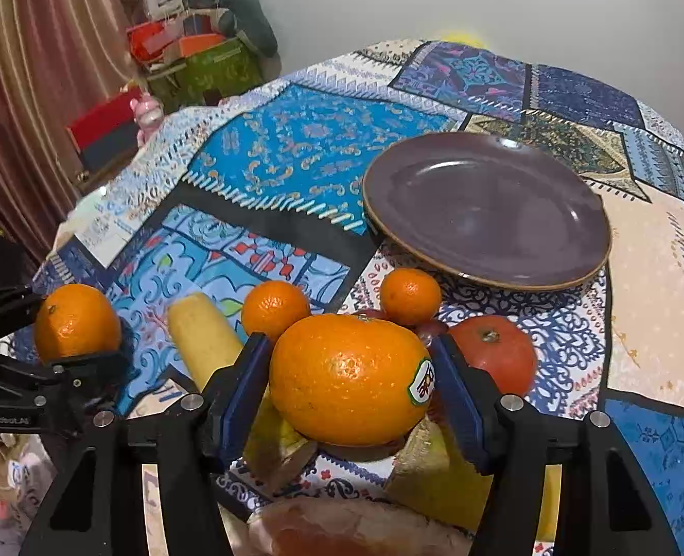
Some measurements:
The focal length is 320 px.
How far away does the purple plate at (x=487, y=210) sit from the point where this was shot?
about 21.8 cm
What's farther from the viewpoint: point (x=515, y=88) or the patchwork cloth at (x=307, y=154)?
point (x=515, y=88)
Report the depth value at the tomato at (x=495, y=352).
about 11.6 cm
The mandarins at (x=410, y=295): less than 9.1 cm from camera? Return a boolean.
false
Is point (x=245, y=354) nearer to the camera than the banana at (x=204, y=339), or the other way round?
point (x=245, y=354)
